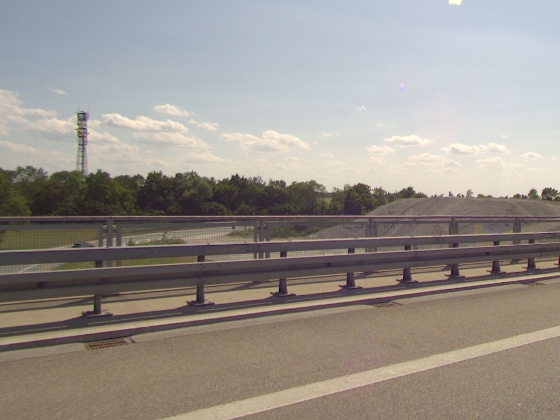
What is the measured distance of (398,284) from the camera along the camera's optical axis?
9.29m

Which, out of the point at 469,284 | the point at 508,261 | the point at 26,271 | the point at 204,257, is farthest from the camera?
the point at 508,261

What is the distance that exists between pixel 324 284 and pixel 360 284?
2.10ft

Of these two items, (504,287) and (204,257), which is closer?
(204,257)

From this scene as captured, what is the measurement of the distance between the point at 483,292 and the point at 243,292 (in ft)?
13.6

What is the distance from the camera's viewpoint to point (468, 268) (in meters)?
11.0

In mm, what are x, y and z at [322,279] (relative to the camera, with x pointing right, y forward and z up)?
(797, 9487, -1206)

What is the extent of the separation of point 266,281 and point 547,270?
6.56 metres

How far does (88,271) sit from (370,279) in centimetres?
487

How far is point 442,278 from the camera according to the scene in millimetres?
9833

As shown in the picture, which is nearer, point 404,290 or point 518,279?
point 404,290

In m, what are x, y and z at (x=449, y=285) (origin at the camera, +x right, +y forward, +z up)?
(3.05, 9.17, -1.32)

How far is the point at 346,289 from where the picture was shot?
8684 mm

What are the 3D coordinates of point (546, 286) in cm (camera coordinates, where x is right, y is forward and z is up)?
(507, 939, -141)

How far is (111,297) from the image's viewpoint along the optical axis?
26.1 ft

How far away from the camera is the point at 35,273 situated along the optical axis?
6.45m

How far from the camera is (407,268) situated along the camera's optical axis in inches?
384

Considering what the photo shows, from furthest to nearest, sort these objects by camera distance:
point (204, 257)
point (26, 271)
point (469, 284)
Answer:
point (469, 284) > point (204, 257) > point (26, 271)

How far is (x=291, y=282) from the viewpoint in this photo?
9.17 metres

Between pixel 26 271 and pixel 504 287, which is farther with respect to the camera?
pixel 504 287

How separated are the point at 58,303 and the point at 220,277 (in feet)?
6.93

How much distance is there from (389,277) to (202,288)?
351 centimetres

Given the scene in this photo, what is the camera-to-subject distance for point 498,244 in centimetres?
1043
